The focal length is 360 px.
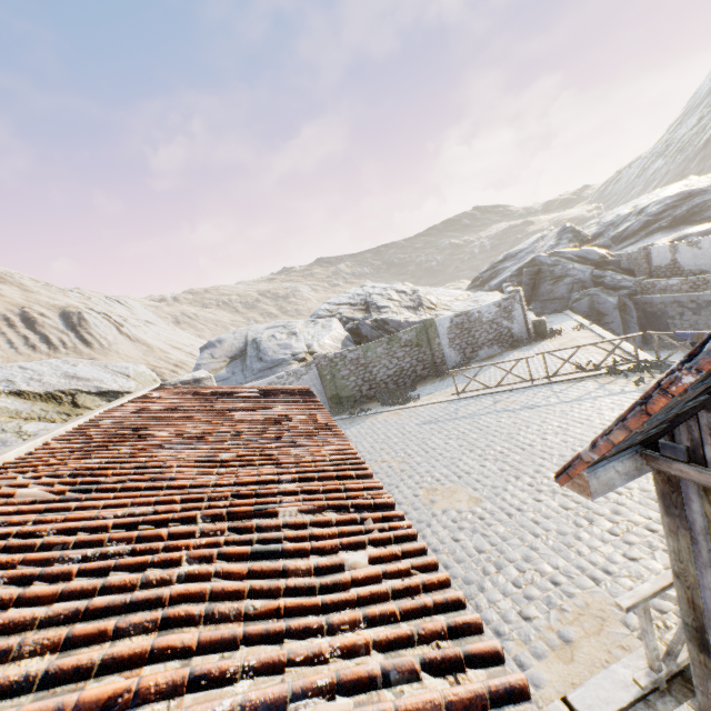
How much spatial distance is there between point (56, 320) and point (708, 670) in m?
48.2

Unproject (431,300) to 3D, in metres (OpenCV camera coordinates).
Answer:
(6.09, -4.40, 28.47)

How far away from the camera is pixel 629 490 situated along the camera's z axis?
23.1ft

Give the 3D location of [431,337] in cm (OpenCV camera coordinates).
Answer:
(420, -101, 1962)

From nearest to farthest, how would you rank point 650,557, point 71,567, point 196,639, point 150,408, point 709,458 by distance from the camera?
point 196,639, point 71,567, point 709,458, point 650,557, point 150,408

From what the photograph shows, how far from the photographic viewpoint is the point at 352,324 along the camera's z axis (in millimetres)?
24141

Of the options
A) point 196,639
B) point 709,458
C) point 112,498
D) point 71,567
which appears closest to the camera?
point 196,639

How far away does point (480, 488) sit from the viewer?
8.55 metres

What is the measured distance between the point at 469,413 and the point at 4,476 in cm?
1241

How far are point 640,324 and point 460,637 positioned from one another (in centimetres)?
2931

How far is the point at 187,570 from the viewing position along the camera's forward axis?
2.37 metres

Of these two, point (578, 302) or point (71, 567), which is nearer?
point (71, 567)

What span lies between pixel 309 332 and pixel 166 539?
1924 centimetres

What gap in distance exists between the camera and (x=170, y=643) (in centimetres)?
182

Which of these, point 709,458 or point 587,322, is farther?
point 587,322

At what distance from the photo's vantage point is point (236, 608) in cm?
207

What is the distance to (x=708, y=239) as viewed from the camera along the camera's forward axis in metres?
20.1

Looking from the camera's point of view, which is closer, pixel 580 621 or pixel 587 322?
pixel 580 621

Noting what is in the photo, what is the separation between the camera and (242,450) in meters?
4.82

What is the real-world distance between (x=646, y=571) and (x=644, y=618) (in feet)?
6.49

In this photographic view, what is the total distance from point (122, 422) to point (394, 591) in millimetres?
5636

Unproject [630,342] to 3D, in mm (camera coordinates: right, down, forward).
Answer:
(18381, -854, 23766)

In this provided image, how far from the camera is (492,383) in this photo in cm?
1572
